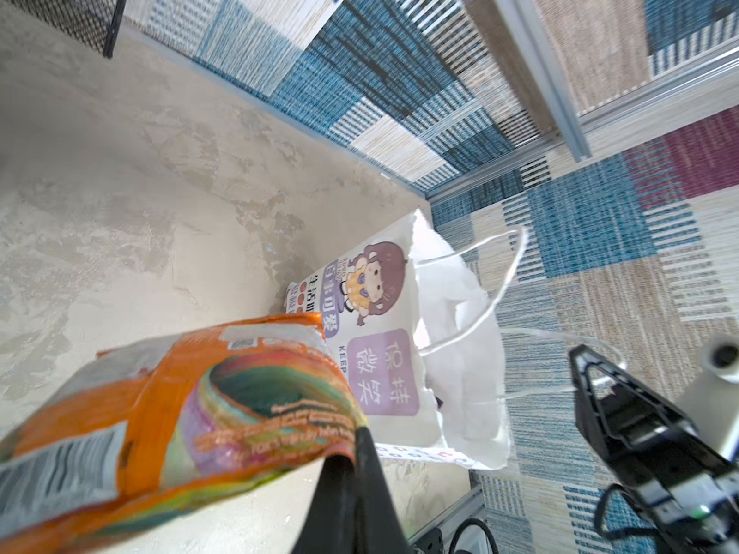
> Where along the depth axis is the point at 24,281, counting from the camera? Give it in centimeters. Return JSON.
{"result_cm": 27.1}
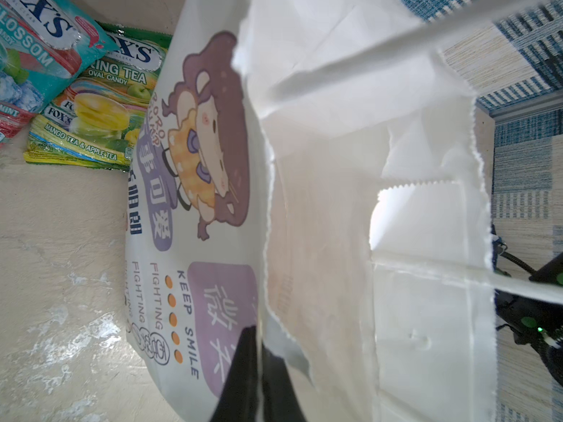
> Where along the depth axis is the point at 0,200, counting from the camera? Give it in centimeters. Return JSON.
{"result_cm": 21.1}
